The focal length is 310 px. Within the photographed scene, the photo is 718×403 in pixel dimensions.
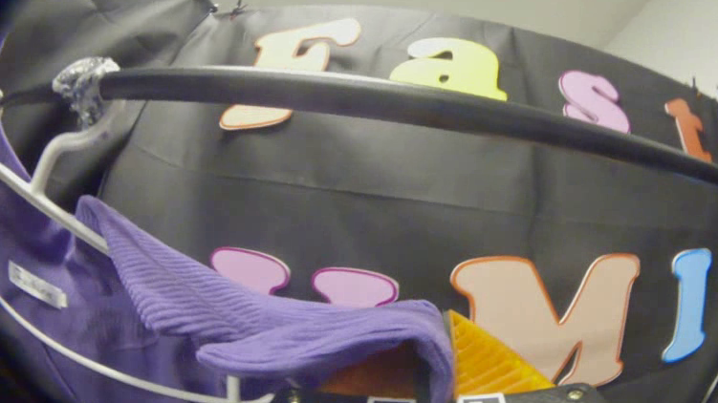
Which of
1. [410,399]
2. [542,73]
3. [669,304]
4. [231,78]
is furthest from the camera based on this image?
[542,73]

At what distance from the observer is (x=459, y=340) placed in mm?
106

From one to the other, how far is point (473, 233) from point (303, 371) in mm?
380

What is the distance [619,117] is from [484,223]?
495 mm

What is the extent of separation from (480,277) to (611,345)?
0.289 metres

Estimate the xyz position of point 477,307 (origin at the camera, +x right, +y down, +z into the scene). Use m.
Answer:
(0.148, 0.162, 0.359)

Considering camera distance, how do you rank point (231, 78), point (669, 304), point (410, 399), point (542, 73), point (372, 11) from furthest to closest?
point (372, 11)
point (542, 73)
point (669, 304)
point (231, 78)
point (410, 399)

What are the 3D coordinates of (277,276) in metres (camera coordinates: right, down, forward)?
(-0.125, 0.125, 0.437)

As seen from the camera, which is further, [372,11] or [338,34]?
[372,11]

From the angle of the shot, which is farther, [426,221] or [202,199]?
[202,199]

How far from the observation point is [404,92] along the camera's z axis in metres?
0.112

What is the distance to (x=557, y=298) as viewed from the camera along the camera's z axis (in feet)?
1.188

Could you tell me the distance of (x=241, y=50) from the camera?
0.642m

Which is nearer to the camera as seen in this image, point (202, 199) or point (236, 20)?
point (202, 199)

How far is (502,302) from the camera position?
0.358 m

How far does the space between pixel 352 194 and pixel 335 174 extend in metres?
0.049

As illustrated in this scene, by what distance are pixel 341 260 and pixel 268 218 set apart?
14.0 cm

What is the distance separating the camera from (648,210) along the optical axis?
403 millimetres

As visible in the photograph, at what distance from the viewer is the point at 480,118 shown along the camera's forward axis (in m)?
0.112

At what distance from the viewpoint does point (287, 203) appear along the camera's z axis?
477 millimetres

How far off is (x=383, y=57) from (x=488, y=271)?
0.524 metres

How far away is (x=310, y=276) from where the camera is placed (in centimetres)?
43.1

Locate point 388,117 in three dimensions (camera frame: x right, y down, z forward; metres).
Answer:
(0.011, -0.037, 0.116)
